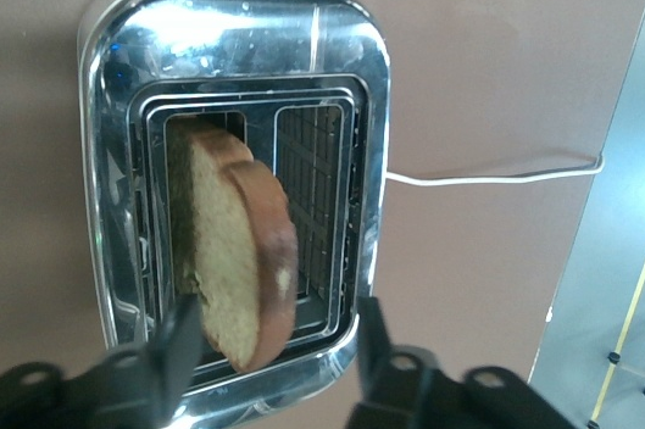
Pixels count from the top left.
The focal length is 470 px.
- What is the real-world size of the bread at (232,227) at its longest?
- About 11.1cm
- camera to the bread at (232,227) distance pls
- About 20.0cm
